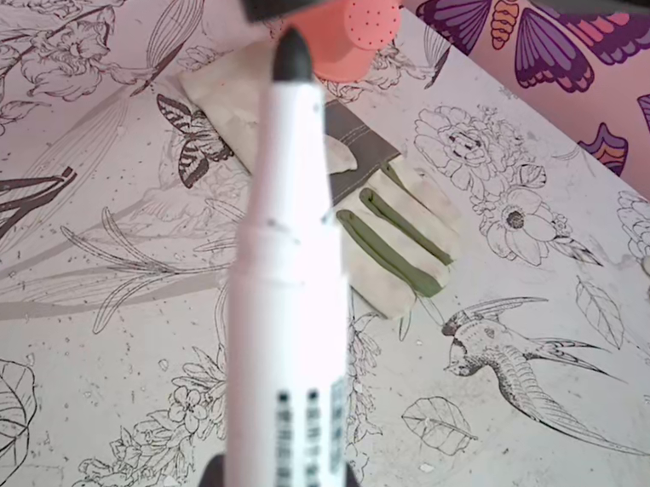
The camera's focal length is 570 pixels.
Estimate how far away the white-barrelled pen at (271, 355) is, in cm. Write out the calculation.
Actual size ≈ 1.3 cm
Opposite edges: (228, 355), (348, 357)
Size in the image = √((348 - 228)² + (357 - 355)²) = 120 px
Depth = focal length × actual size / size in the image = 570 × 1.3 / 120 = 6.2 cm
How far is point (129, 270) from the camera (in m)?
0.36
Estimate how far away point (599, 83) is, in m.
0.62
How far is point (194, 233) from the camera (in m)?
0.39
